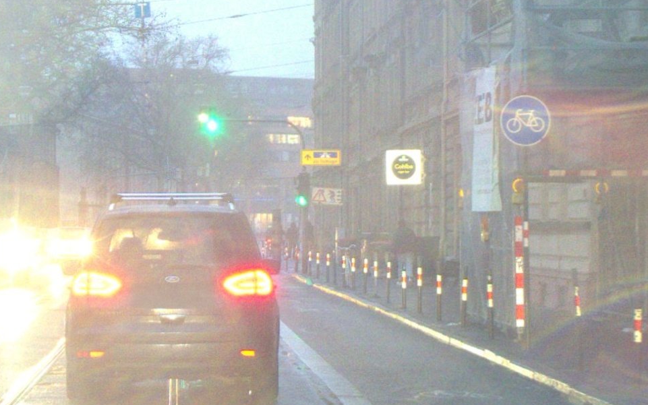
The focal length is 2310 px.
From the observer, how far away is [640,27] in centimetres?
2994

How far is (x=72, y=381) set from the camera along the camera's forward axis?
61.6ft

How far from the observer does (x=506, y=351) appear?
90.9ft

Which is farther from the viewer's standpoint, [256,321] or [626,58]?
[626,58]

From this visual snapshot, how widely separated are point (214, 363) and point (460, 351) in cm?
929

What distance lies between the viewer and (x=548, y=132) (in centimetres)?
2763

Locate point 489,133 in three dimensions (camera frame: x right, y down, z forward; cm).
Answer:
(197, -82, 2771)

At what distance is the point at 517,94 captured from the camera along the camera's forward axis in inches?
1091

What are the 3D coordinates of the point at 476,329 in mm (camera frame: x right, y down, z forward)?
(1811, 1501, 27634)

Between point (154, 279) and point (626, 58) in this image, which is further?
point (626, 58)

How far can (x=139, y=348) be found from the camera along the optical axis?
61.6 feet

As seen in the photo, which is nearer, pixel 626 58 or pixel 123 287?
pixel 123 287

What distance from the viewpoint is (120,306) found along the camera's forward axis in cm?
1884

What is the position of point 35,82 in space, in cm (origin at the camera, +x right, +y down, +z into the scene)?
(-557, -231, 4450)

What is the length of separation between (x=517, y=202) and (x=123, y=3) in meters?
15.5

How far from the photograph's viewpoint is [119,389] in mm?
18773

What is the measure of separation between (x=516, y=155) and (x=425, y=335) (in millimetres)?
2389

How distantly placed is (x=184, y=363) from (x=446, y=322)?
922 cm

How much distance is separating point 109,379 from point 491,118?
32.6 ft

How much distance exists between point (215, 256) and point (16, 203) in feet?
5.51

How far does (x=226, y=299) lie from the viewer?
18.9 meters
